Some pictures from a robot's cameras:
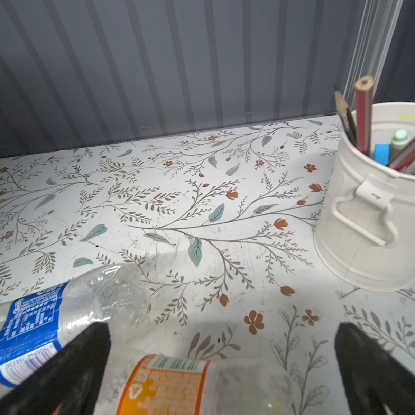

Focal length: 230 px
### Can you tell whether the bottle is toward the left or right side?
Left

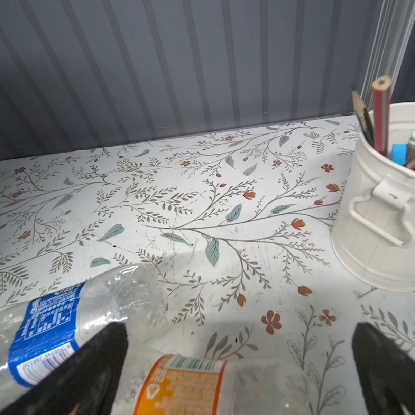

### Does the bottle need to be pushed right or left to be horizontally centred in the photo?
Right

